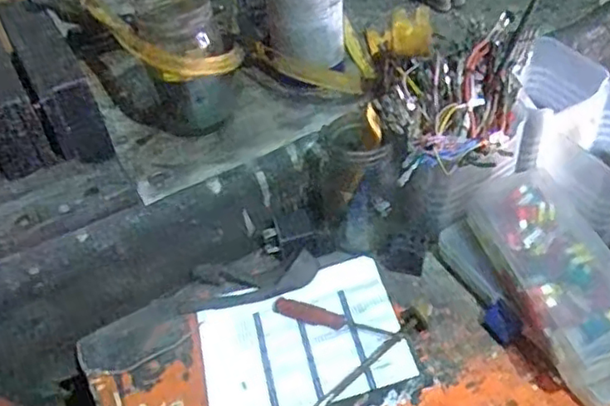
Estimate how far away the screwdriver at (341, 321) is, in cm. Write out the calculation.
Opposite edges: (273, 304), (392, 336)
Real size parallel to the image plane ≈ 9.1 cm
Apparent size = √((392 − 273)² + (336 − 304)²) = 123 px
Focal length ≈ 630 px
Depth = focal length × real size ÷ apparent size = 630 × 9.1 ÷ 123 = 46.6 cm
